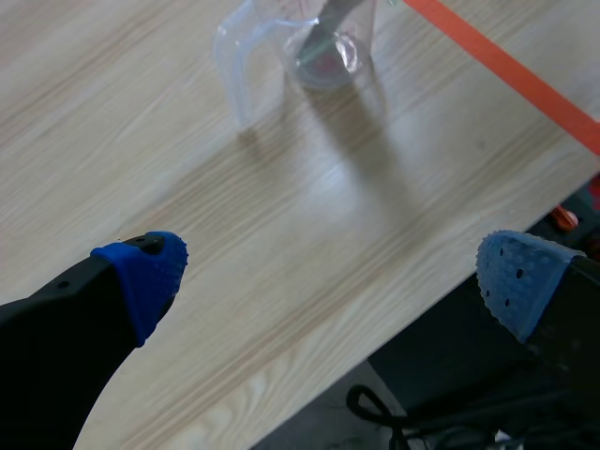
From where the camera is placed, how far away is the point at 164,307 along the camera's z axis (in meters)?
0.103

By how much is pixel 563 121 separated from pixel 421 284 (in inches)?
6.30

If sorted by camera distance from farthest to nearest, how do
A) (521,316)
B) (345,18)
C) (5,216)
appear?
1. (5,216)
2. (345,18)
3. (521,316)

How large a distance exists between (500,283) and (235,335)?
0.671ft

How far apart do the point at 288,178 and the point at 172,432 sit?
0.665ft

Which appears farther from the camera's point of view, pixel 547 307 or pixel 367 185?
pixel 367 185

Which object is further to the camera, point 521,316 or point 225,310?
point 225,310

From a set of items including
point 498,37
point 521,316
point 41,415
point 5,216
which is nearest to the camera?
point 41,415

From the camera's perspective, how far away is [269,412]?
247mm

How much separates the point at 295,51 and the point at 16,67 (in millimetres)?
323

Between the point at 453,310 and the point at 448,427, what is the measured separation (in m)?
0.132

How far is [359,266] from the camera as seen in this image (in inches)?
10.36

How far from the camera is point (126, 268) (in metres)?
0.086

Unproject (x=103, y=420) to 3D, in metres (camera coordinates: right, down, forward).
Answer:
(-0.145, 0.137, 0.266)

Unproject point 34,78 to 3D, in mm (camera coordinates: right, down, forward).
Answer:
(-275, -159, 373)

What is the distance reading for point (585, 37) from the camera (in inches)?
10.97

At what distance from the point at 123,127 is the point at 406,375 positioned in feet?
1.354

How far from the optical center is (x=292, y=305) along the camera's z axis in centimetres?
26.4

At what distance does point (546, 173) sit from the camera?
0.257 m

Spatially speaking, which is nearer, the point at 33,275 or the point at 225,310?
the point at 225,310

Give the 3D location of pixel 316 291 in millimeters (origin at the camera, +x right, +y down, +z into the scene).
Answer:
(10, 42, 264)

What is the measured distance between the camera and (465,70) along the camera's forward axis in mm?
290

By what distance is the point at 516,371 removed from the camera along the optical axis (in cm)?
42.0
